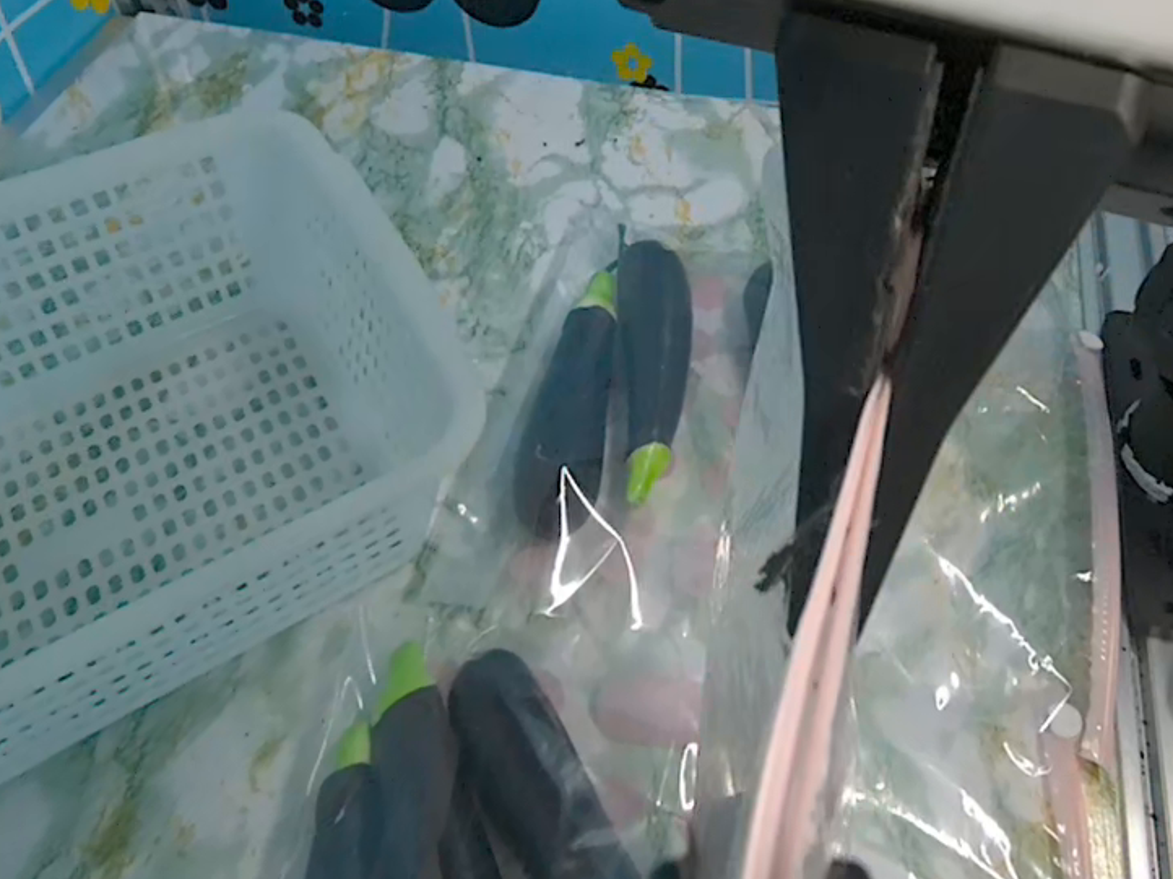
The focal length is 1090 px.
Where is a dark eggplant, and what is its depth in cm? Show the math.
Position in the image: (649, 283)
Edge pixels: (653, 241), (653, 491)
Apparent size = 491 - 241 = 250 px
Real size ~ 14.3 cm
Distance from the camera = focal length * real size / apparent size = 1090 * 14.3 / 250 = 62.3 cm
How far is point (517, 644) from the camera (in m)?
0.51
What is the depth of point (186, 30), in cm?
82.8
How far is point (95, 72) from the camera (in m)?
0.78
